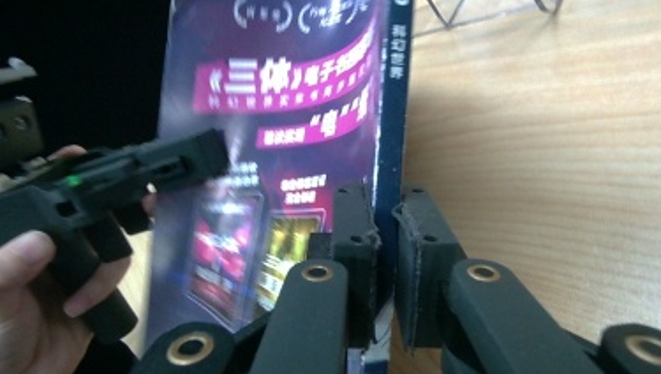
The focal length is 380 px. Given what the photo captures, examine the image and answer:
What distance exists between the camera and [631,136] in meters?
0.156

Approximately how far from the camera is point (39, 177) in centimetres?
19.8

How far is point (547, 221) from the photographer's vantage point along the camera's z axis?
163 mm

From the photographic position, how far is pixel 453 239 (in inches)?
3.07

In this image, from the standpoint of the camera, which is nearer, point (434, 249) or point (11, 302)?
point (434, 249)

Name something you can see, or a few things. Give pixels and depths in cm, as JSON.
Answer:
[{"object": "pink banner", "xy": [288, 85], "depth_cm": 19.2}]

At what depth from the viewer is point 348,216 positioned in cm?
9.1

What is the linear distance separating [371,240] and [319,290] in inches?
0.70

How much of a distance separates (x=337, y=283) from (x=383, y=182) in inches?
1.24

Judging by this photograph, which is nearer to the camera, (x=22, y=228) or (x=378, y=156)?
(x=378, y=156)

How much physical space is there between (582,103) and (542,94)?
0.022m

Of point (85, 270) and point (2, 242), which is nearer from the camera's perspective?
point (2, 242)

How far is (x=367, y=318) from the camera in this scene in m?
0.081

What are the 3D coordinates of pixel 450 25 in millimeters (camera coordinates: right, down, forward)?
(92, -124, 290)

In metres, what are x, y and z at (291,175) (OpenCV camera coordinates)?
(-0.018, -0.006, 0.185)

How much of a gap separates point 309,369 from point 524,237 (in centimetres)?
14.7

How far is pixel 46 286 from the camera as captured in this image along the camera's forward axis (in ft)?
0.730

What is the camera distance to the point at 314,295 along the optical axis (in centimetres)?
6.6
